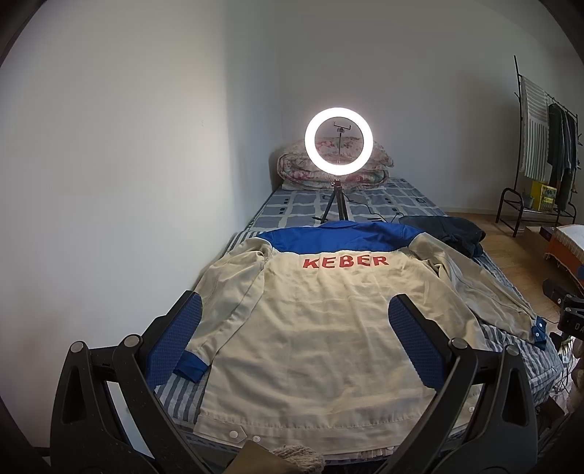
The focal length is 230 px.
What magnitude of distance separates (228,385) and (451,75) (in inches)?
99.43

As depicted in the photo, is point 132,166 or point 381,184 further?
point 381,184

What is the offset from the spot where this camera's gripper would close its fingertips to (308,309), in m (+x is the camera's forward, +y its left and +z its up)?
(0.392, -0.037, -0.152)

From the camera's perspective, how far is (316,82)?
1.561 meters

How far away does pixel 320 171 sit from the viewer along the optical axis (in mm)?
1437

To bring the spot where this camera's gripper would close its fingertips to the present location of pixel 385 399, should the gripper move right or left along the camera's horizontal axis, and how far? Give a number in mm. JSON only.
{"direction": "right", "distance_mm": 159}

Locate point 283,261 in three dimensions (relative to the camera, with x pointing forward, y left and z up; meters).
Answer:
(0.702, 0.030, -0.093)

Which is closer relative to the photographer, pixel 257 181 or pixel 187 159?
pixel 187 159

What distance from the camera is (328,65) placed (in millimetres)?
1482

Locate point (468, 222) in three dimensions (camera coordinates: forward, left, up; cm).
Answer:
(69.2, -69.4, 3.7)

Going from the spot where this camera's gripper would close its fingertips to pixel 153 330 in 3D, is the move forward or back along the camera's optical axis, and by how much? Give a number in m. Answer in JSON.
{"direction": "back", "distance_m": 0.060}

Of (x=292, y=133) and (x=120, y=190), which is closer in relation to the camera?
(x=120, y=190)

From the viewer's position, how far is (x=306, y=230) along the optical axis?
873 millimetres

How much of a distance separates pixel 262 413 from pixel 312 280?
389 millimetres

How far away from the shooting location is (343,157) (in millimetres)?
843

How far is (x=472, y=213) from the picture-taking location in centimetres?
183.8

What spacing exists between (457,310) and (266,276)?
52.2 cm

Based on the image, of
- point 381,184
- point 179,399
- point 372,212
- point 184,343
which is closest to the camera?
point 184,343

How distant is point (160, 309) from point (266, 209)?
83.2 centimetres

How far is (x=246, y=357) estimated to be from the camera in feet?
1.304

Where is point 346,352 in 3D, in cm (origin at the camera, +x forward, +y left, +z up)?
(39.8, -10.7, -24.2)

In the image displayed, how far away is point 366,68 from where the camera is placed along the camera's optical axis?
1.447m

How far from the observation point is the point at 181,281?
1.784 feet

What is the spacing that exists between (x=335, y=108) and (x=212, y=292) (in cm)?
76.1

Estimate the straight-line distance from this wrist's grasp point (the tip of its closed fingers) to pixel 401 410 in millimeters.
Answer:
344

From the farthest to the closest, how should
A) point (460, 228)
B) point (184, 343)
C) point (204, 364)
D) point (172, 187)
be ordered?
1. point (460, 228)
2. point (172, 187)
3. point (204, 364)
4. point (184, 343)

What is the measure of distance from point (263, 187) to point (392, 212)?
737mm
